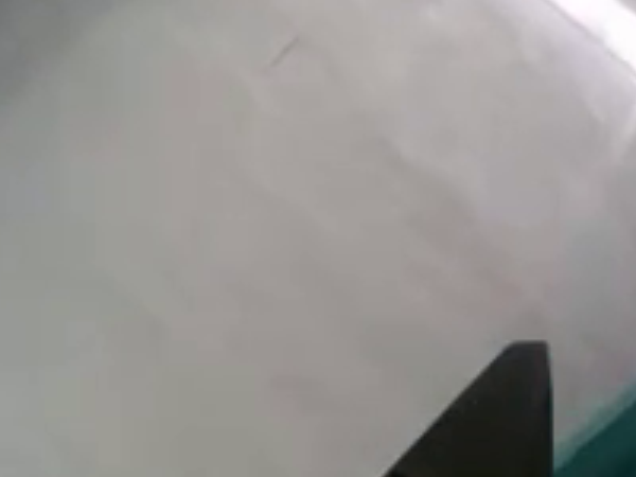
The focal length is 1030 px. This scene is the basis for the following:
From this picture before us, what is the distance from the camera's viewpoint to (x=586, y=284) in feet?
0.634

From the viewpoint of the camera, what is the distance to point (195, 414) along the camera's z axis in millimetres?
214

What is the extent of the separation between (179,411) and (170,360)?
1.0 centimetres

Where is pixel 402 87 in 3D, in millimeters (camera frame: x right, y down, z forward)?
(17, -30, 206)

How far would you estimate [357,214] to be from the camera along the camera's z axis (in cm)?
20.7

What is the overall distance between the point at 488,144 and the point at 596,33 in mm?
30

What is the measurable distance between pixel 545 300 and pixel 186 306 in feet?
0.235

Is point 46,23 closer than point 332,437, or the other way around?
point 332,437

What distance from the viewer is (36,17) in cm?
22.8

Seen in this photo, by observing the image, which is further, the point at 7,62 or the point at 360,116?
the point at 7,62

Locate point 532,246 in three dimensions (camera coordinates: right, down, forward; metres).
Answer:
(0.042, 0.002, 0.197)

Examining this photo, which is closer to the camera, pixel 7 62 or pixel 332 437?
pixel 332 437

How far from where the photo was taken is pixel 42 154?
8.92 inches

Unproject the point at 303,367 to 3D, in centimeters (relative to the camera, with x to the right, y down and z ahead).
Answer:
(-0.2, 2.5, 20.9)

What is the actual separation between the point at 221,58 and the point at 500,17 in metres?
0.057

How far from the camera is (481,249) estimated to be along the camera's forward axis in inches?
7.86

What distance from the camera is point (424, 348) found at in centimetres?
20.2

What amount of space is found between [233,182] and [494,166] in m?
0.052

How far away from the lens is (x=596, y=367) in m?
0.192

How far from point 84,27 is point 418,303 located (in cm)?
8.9

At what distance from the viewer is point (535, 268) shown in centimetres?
19.6
